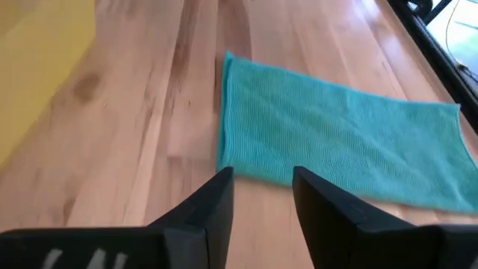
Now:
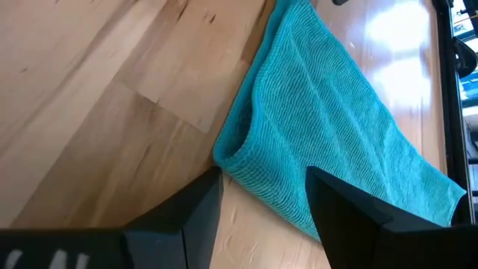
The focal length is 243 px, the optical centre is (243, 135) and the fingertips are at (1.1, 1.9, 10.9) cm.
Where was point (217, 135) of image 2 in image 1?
[216, 157]
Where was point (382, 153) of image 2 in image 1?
[350, 115]
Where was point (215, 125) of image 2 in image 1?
[213, 152]
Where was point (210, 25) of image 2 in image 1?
[189, 106]
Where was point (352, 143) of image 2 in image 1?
[314, 121]
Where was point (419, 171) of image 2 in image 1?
[401, 111]
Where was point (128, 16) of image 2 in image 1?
[150, 124]
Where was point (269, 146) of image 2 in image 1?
[243, 149]
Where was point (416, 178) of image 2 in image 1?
[400, 118]
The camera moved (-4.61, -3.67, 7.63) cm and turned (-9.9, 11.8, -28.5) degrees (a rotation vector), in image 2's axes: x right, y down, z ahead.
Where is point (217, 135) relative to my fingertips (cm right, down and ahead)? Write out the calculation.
In image 1: (216, 157)
Lens distortion: small
Without the rotation = (216, 157) rotated by (9.9, -11.8, 28.5) degrees = (168, 87)
Shift in x = 168 − 217 = -49 px
Pixels from centre = 168 − 243 = -75 px
Depth = (focal length × move right − pixels from centre × move ahead) ÷ shift = (243 × (-4.61) − (-75) × 7.63) ÷ (-49) = (-1120.23 − (-572.25)) ÷ (-49) = -547.98 ÷ (-49) = 11.2 cm
Right of the camera = (x − centre x) × depth ÷ focal length = (217 − 243) × 11.2 ÷ 243 = -1.2 cm
Down from the camera = (y − centre y) × depth ÷ focal length = (135 − 135) × 11.2 ÷ 243 = 0.0 cm
From the fingertips = (right, down, depth) − fingertips = (-1.2, 0.0, 11.2) − (1.1, 1.9, 10.9) = (-2.3, -1.9, 0.3) cm
Between the fingers? maybe
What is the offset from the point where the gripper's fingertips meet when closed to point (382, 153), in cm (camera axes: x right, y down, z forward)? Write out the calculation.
In image 1: (350, 115)
Lens distortion: small
Without the rotation = (350, 115) rotated by (9.9, -11.8, 28.5) degrees = (304, 116)
Shift in x = 304 − 382 = -78 px
Pixels from centre = 304 − 243 = 61 px
Depth = (focal length × move right − pixels from centre × move ahead) ÷ shift = (243 × (-4.61) − 61 × 7.63) ÷ (-78) = (-1120.23 − 465.43) ÷ (-78) = -1585.66 ÷ (-78) = 20.3 cm
Right of the camera ≈ 11.8 cm
Down from the camera ≈ 1.5 cm
From the fingertips = (right, down, depth) − fingertips = (11.8, 1.5, 20.3) − (1.1, 1.9, 10.9) = (10.7, -0.4, 9.4) cm
Between the fingers? no
